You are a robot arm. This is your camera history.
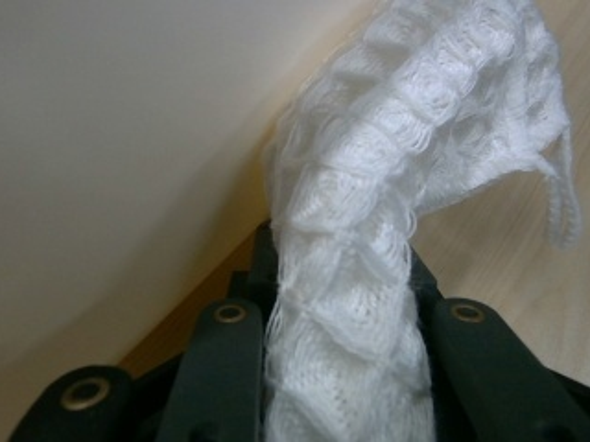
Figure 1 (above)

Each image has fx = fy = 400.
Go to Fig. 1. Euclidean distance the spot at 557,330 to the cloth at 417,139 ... 10 cm
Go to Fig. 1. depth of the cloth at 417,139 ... 8 cm
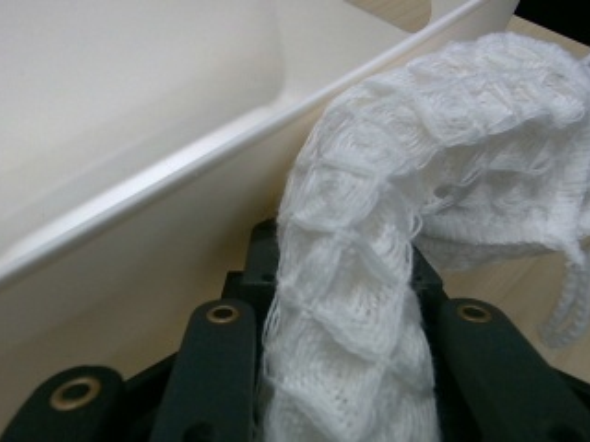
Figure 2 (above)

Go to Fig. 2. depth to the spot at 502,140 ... 9 cm
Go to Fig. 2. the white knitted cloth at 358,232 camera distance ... 7 cm
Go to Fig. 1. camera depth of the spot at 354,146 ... 8 cm
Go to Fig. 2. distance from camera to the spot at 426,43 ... 13 cm
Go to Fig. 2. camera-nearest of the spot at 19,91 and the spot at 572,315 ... the spot at 572,315
